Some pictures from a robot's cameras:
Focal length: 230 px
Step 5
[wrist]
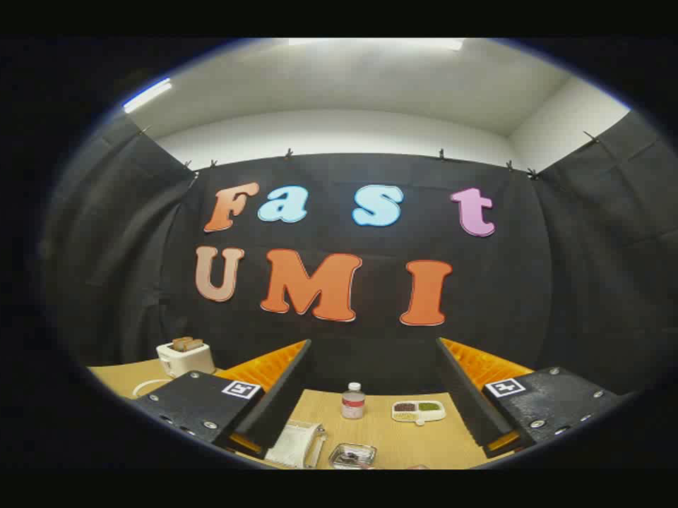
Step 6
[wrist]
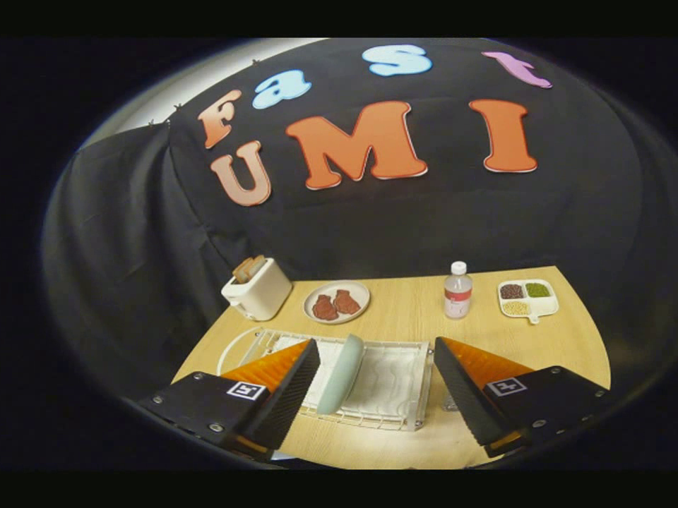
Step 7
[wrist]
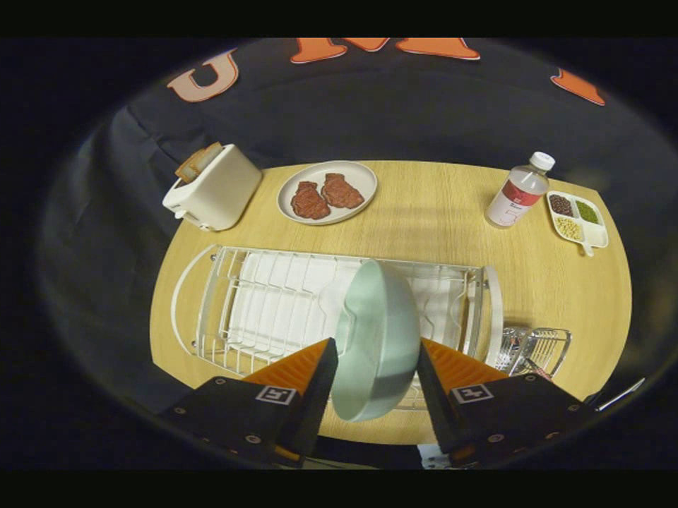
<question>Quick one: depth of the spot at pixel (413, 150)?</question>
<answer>about 18.2 inches</answer>
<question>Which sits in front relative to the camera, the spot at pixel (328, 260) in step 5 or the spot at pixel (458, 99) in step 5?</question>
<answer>the spot at pixel (328, 260) in step 5</answer>
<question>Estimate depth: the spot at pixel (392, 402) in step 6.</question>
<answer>about 13.5 inches</answer>
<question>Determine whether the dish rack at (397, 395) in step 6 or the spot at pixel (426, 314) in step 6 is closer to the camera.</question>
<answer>the dish rack at (397, 395) in step 6</answer>
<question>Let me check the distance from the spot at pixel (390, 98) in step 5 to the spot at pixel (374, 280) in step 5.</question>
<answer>about 54.0 inches</answer>
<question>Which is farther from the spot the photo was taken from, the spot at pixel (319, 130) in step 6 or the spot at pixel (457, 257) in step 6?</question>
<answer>the spot at pixel (457, 257) in step 6</answer>
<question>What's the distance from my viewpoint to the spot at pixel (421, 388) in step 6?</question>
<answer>about 13.6 inches</answer>
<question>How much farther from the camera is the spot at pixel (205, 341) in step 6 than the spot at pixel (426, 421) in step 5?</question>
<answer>6.8 inches</answer>
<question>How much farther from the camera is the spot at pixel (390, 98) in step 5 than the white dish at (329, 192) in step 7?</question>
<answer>29.0 inches</answer>
